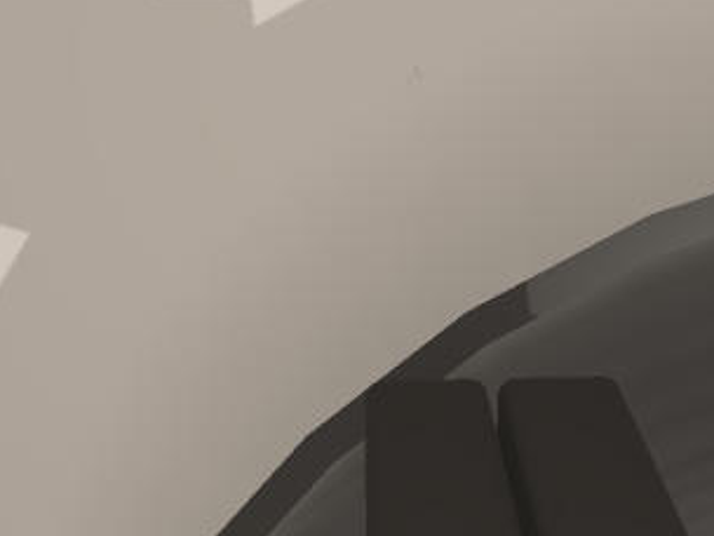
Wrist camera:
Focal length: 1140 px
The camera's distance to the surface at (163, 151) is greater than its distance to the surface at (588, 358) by 23 mm.
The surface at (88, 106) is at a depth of 143 mm.
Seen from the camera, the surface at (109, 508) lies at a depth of 152 mm.
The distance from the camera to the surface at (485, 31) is 140 mm.
